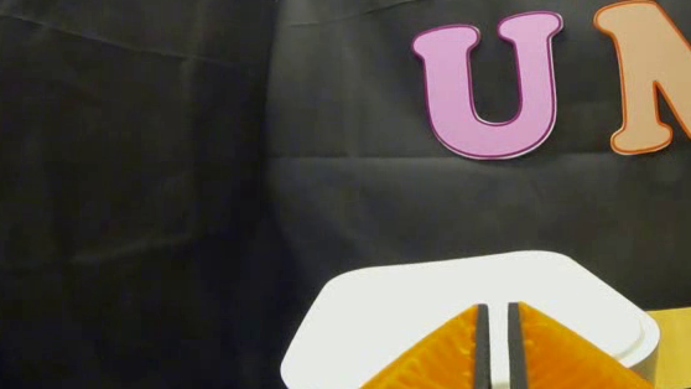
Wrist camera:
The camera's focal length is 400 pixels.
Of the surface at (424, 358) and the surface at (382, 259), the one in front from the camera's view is the surface at (424, 358).
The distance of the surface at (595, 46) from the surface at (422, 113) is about 346 millimeters.
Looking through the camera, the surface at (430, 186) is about 741 millimeters away.
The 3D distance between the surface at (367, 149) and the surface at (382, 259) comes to 278 millimeters.
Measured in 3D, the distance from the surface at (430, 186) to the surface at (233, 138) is 447 millimeters.
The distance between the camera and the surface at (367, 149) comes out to 812 millimeters.
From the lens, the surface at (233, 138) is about 850 millimeters away.
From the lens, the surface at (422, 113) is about 711 millimeters away.
